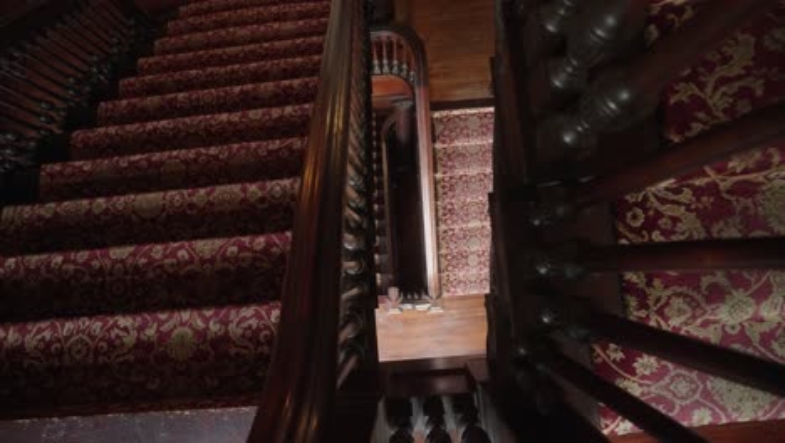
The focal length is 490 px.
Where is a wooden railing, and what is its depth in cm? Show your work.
Location: (415, 71)
Endpoints: (398, 27), (438, 296)
Span in pixels = sqrt((438 - 398)**2 + (296 - 27)**2) = 272 px
Physical span ~ 216.0 cm
Distance = focal length * physical span / span in pixels = 490 * 216.0 / 272 = 389.1 cm
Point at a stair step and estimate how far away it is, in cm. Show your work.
Location: (173, 168)
Endpoints: (39, 185), (301, 155)
Span in pixels = sqrt((301 - 39)**2 + (185 - 155)**2) = 264 px
Physical span ~ 116.1 cm
Distance = focal length * physical span / span in pixels = 490 * 116.1 / 264 = 215.5 cm
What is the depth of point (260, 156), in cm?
213.4
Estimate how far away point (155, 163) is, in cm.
213.7
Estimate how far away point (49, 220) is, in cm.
199.7
